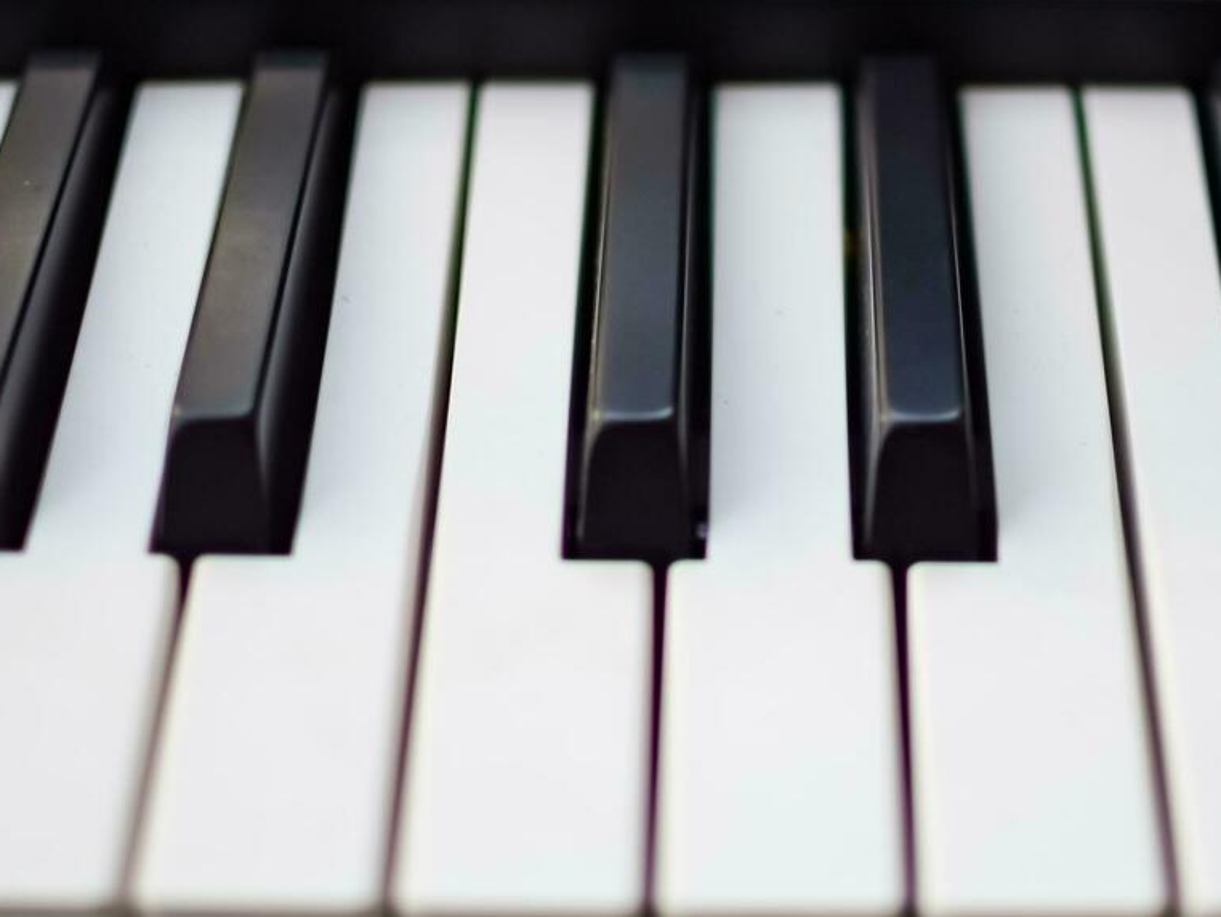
### depth from camera for the black key at <914, 332>
[m]
0.350 m, roughly.

### depth from camera for the piano key at <310, 643>
[m]
0.329 m, roughly.

### depth from camera for the surface at <676, 807>
[m]
0.318 m, roughly.

### depth from camera for the white key at <519, 643>
[m]
0.330 m, roughly.

### depth from camera for the surface at <1101, 914>
[m]
0.311 m, roughly.

### depth from camera for the surface at <965, 95>
[m]
0.393 m, roughly.

### How far is the surface at <779, 526> from me, looking through this camera, in m?
Around 0.338 m.

### How long would a straight line from the surface at <779, 526> to the piano key at <310, 643> be, in m?
Roughly 0.049 m in a straight line.

